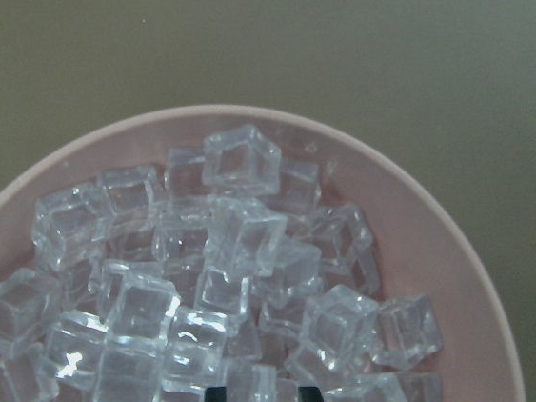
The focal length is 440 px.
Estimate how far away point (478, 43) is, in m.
0.272
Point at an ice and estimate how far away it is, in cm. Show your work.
Pixel: (16, 309)
Edges: (3, 281), (34, 340)
Size in the image = √((34 − 3)² + (340 − 281)²) = 67 px
Actual size ≈ 2.5 cm
Depth = focal length × actual size / size in the image = 440 × 2.5 / 67 = 16.4 cm
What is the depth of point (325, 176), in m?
0.172
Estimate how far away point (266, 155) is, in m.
0.167
